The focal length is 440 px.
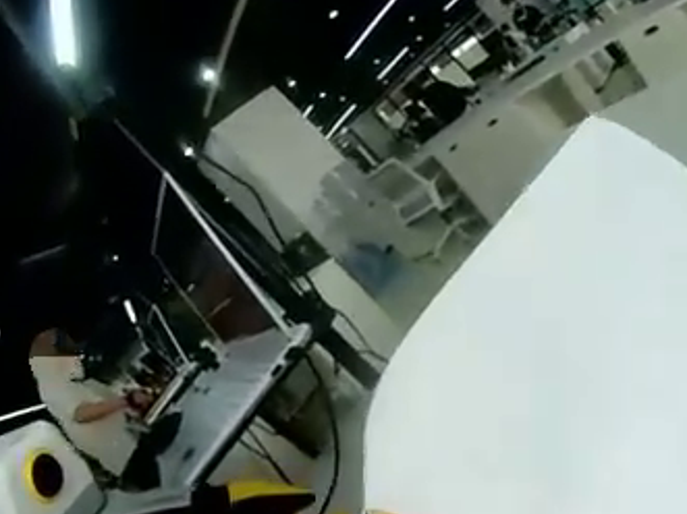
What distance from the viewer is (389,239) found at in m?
3.78

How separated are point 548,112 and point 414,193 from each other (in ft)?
3.86

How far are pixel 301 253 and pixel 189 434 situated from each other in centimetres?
403.3

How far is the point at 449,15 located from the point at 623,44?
137.73 inches

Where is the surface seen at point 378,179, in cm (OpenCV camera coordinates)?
(27.7, -62.5, 345.9)

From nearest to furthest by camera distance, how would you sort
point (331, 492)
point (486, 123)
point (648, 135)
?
point (331, 492) < point (648, 135) < point (486, 123)

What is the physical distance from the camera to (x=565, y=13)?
4.12 meters

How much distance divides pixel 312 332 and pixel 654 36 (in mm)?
2137

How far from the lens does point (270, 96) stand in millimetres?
4798

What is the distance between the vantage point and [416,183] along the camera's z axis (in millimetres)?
3169

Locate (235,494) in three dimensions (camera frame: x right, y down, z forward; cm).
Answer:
(-6.1, 12.9, 21.1)

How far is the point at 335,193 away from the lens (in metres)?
4.03

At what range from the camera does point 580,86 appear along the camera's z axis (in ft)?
8.96

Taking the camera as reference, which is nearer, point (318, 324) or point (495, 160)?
point (318, 324)

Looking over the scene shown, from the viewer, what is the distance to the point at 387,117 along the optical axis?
4769 mm

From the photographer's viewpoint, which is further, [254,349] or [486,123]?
[486,123]

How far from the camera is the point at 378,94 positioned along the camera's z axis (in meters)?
4.96

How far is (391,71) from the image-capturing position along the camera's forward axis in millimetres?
4899

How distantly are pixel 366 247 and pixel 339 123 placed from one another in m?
1.70

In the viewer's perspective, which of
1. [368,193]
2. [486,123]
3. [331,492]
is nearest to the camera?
[331,492]

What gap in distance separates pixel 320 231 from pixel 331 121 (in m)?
1.51

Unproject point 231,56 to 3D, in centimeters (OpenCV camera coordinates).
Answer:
(-110.5, -204.6, 400.0)
